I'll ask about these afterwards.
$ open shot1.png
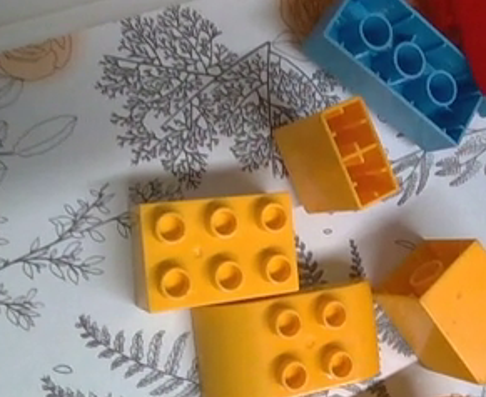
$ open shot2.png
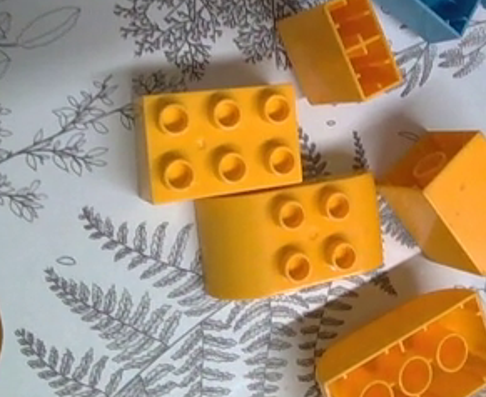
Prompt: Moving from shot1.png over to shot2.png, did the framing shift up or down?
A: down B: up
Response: A: down

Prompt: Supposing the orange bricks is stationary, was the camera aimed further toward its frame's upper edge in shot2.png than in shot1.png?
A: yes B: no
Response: B: no

